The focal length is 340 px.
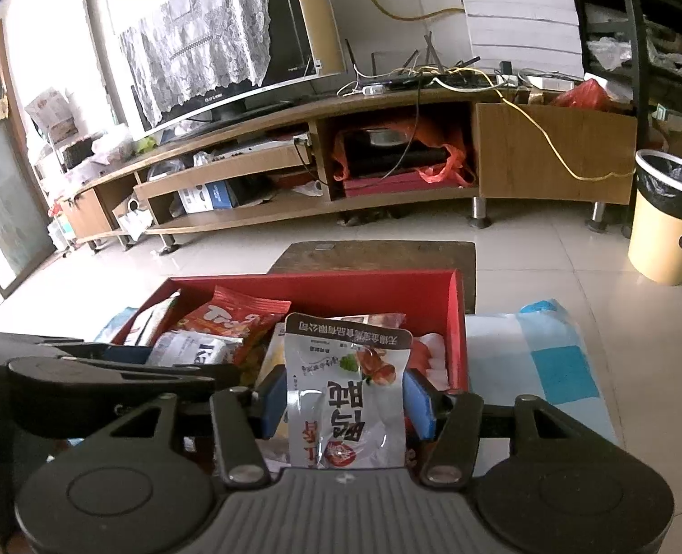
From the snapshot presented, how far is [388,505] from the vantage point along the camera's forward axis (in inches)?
1.83

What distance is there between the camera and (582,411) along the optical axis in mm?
182

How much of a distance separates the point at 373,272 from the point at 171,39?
1200 mm

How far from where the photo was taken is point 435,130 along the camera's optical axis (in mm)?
814

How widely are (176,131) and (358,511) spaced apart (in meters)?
1.57

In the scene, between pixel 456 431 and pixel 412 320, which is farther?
pixel 412 320

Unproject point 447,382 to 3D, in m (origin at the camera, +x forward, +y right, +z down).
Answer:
(0.211, 0.072, 0.071)

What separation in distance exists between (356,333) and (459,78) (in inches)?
33.12

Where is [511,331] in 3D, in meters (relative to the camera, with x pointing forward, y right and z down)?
(0.262, 0.147, 0.046)

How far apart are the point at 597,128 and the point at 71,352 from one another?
937mm

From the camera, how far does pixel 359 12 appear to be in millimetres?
863

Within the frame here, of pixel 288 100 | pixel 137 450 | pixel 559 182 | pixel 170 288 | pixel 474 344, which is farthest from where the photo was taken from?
pixel 288 100

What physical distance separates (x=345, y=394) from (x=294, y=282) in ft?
0.49

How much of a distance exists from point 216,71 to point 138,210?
2.036 feet

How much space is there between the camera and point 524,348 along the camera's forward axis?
0.802 ft

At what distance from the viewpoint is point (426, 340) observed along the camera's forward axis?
0.873 ft

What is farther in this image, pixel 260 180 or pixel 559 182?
pixel 260 180

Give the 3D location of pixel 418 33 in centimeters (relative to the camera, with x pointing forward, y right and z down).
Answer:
(87.6, 24.9, -80.9)

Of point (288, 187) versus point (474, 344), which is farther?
point (288, 187)

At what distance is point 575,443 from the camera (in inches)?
2.14

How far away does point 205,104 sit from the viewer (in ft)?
3.27

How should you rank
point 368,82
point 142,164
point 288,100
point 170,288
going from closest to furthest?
point 170,288 → point 368,82 → point 142,164 → point 288,100

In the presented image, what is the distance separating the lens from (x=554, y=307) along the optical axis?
0.948 ft
